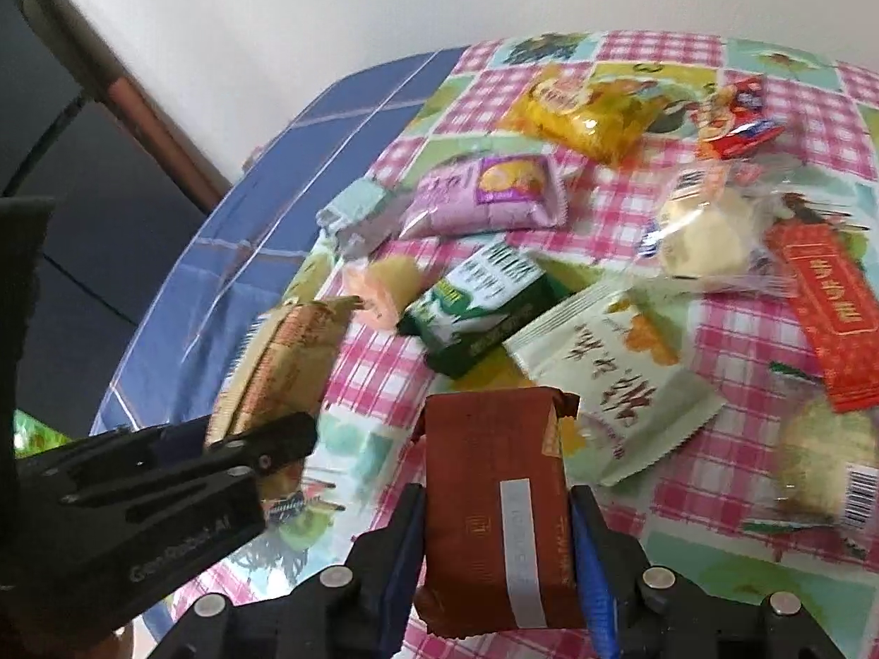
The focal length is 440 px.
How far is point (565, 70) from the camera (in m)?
0.335
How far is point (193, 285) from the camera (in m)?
0.393
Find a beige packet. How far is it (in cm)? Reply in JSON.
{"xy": [595, 346], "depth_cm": 18.9}
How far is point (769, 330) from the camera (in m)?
0.183
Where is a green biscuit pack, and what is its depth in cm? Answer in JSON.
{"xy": [497, 289], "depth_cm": 21.1}
